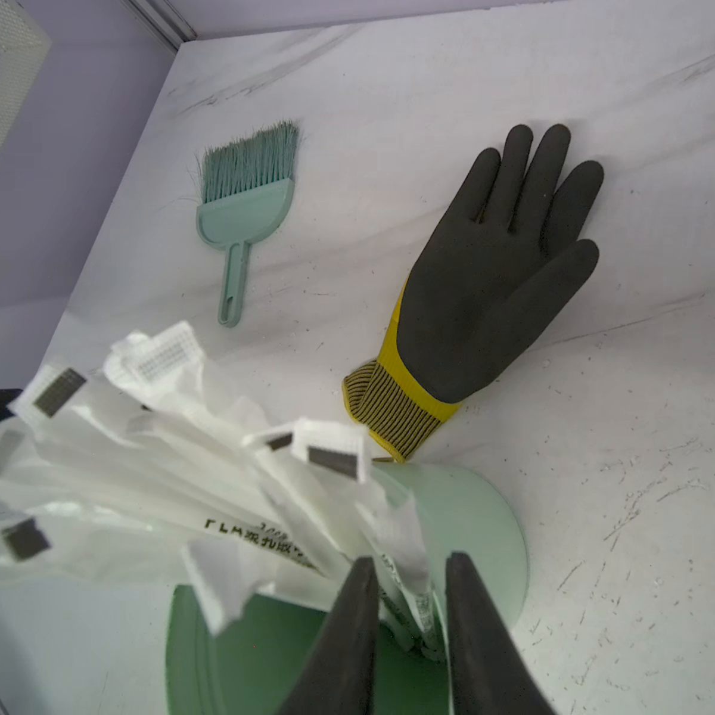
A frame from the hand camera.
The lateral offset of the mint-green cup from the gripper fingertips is 6.5 centimetres left.
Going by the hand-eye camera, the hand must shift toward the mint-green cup down.
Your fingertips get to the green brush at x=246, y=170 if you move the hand 16.9 centimetres left, 5.8 centimetres up and 37.9 centimetres forward.
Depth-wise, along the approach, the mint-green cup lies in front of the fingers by 1.8 centimetres.
